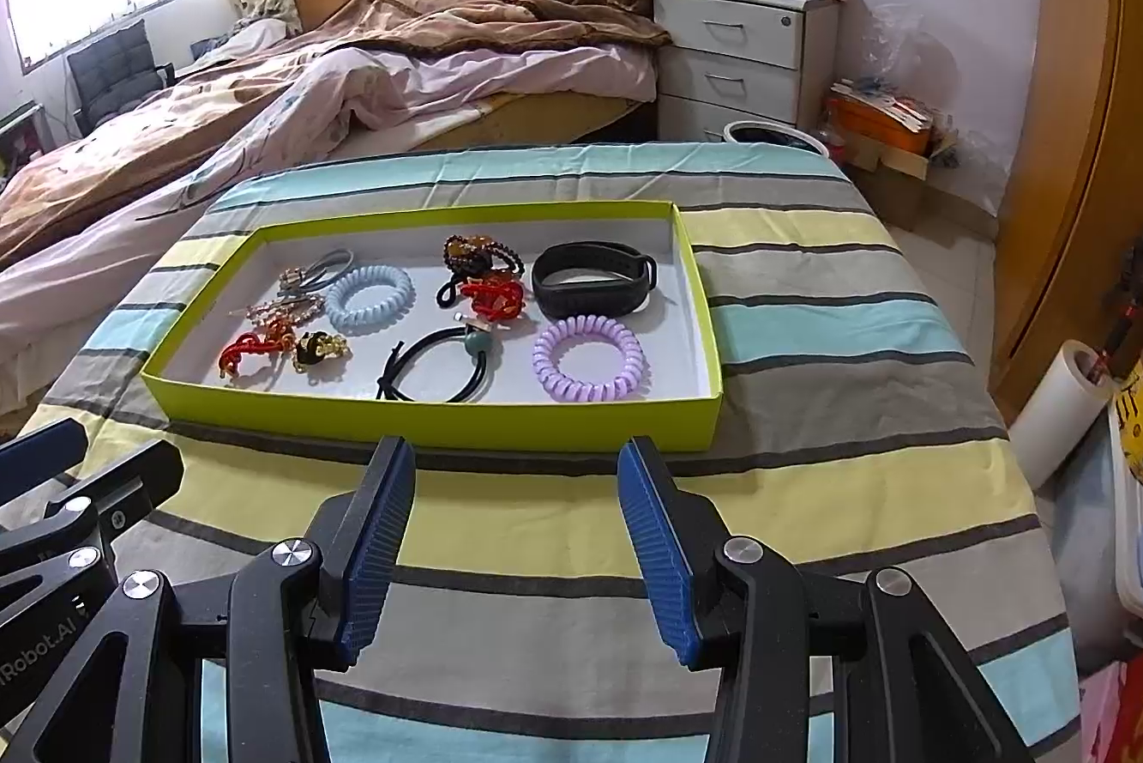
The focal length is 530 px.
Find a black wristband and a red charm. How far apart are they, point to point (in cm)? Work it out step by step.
Black wristband: at (618, 297), depth ≈ 25.7 cm
Red charm: at (499, 297), depth ≈ 27.1 cm
Gap across the image ≈ 5.9 cm
Depth gap = 27.1 - 25.7 = 1.4 cm
Distance = √(gap across the image² + depth gap²) = √(5.9² + 1.4²) = 6.1 cm
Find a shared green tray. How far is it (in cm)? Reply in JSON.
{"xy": [327, 402], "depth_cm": 20.4}
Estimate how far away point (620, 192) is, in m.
0.370
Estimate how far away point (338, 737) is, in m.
0.126
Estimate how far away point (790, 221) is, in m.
0.322
